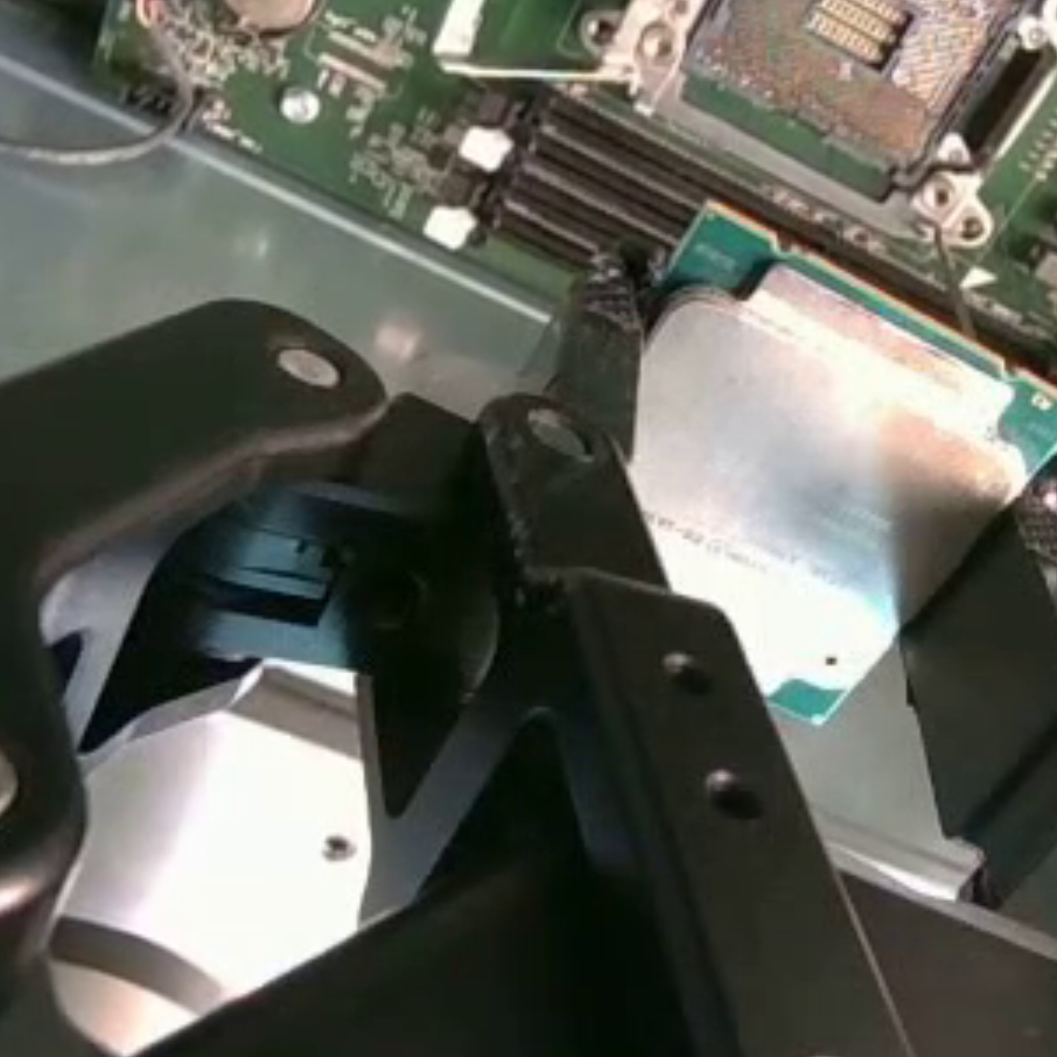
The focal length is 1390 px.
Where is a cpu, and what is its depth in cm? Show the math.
Location: (838, 491)
Endpoints: (657, 326), (948, 574)
Size in the image = sqrt((948 - 657)^2 + (574 - 326)^2) = 382 px
True size: about 4.4 cm
Distance from the camera = focal length * true size / size in the image = 1390 * 4.4 / 382 = 16.0 cm
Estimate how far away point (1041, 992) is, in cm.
8.9
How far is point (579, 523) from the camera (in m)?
0.11
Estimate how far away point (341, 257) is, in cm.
30.5
